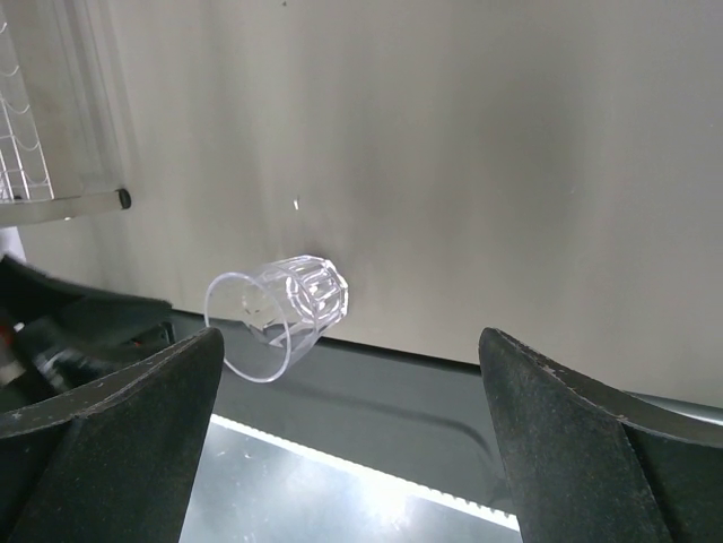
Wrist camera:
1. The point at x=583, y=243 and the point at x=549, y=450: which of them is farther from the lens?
The point at x=583, y=243.
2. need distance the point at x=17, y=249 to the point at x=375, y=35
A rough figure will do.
28 inches.
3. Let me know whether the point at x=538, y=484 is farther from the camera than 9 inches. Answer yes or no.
No.
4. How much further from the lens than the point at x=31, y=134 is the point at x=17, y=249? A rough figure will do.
9 inches.
